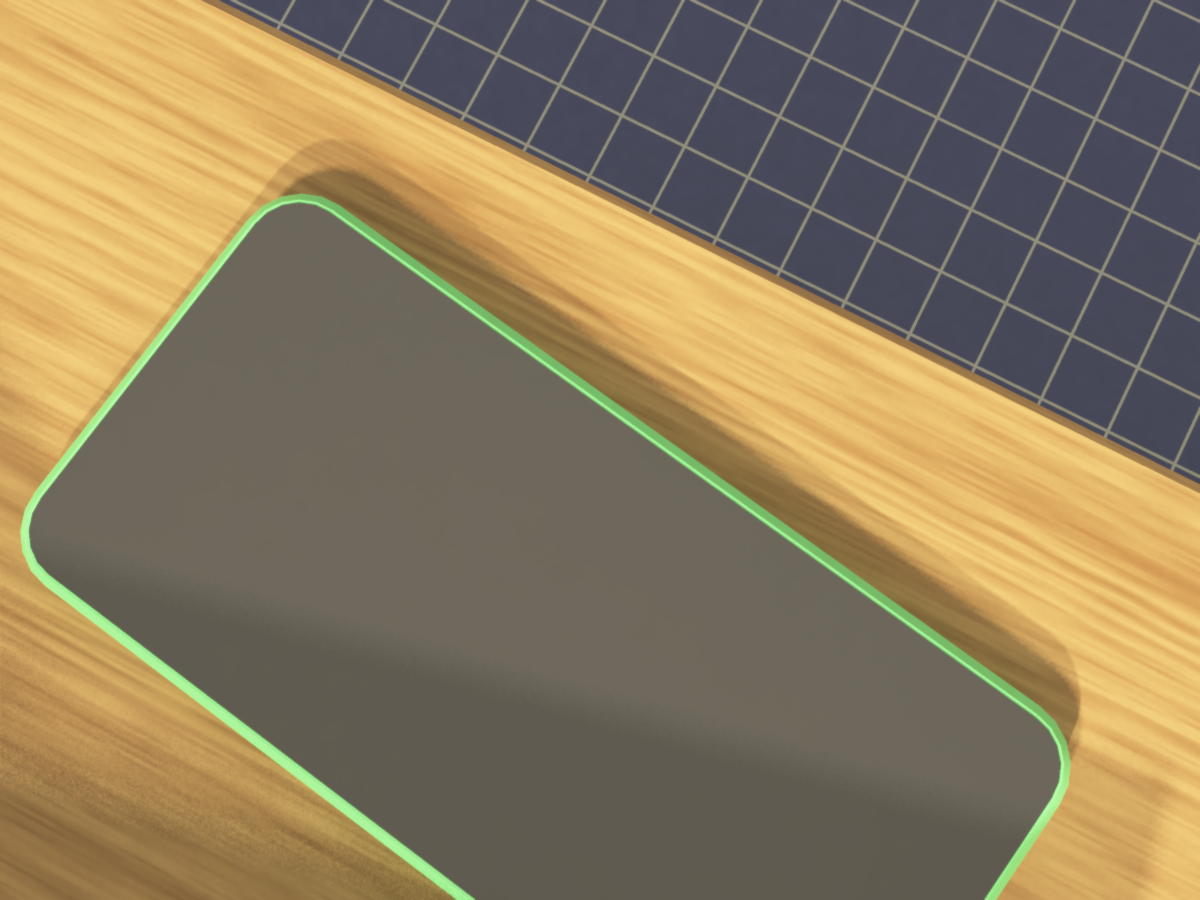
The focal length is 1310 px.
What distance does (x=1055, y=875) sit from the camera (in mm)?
205

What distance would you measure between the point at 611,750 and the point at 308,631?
0.164 ft

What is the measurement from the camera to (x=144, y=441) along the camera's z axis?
20.6 centimetres

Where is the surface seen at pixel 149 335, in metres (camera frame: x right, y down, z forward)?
(-0.075, -0.019, 0.217)

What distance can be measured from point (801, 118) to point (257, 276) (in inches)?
33.77

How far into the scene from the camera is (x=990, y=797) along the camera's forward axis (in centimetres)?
19.8

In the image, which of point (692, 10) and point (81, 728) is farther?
point (692, 10)

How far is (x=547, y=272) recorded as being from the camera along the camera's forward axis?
0.715 ft

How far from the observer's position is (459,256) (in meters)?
0.218

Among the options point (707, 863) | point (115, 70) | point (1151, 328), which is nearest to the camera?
point (707, 863)

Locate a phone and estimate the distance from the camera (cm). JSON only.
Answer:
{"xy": [516, 607], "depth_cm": 20.3}

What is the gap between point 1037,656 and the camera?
0.209 metres

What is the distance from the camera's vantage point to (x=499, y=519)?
204 millimetres

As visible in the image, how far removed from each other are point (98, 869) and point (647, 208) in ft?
2.762

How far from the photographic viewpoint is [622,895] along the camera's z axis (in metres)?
0.197

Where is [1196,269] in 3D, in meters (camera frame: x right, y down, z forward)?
(0.451, -0.137, 0.992)

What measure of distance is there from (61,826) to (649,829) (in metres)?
0.093

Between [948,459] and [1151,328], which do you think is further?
[1151,328]
